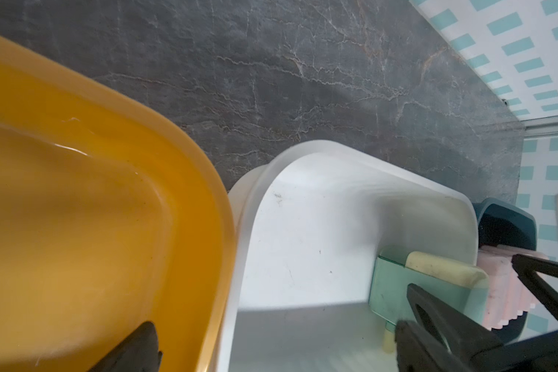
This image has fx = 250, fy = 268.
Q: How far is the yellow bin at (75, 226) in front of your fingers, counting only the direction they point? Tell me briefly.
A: Still 1.6 in.
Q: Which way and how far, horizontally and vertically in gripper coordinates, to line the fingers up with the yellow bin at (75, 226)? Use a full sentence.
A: Move the gripper 3.8 in to the left and 0.8 in up.
